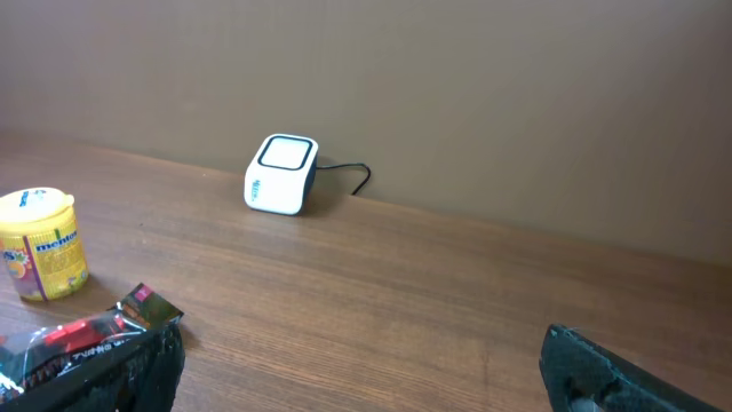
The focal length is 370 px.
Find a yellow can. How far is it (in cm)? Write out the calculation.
Pixel: (41, 247)
Opposite edges: (30, 189), (51, 298)
Apparent size = √((51 − 30)² + (298 − 189)²) = 111 px
True size ≈ 10.2 cm
Distance from the camera = focal length × true size / apparent size = 370 × 10.2 / 111 = 34.0 cm
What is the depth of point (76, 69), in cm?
67.7
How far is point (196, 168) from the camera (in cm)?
67.6
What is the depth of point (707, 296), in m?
0.49
